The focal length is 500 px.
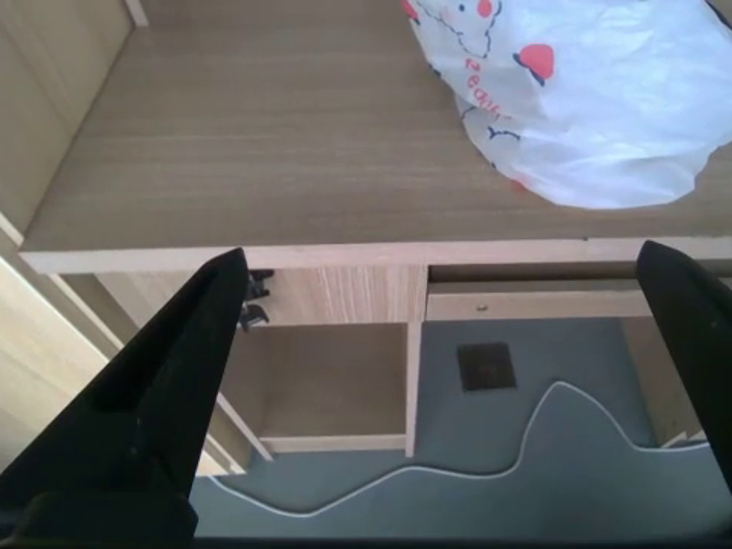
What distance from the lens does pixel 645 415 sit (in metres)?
0.94

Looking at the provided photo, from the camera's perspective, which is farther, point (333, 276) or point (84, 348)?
point (84, 348)

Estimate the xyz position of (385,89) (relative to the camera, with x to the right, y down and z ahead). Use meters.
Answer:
(0.020, -0.175, 0.478)

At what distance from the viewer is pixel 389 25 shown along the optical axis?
1.778 feet

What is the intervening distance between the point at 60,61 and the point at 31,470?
47.7cm

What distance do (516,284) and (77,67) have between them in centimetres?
44.3

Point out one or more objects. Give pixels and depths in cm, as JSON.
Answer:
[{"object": "bag", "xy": [593, 92], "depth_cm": 31.9}]

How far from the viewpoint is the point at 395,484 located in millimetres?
900

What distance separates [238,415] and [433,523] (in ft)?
1.30

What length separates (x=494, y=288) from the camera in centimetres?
46.0

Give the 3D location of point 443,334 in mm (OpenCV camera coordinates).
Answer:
(171, 130, 1073)

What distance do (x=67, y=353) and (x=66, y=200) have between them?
6.62 inches

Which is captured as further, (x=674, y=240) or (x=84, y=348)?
(x=84, y=348)

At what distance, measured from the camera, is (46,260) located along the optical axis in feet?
1.29

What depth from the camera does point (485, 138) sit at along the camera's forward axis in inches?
15.49

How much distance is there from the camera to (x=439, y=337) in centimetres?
106.5

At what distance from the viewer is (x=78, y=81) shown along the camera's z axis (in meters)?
0.47

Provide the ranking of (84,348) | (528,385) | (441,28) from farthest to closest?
(528,385)
(84,348)
(441,28)
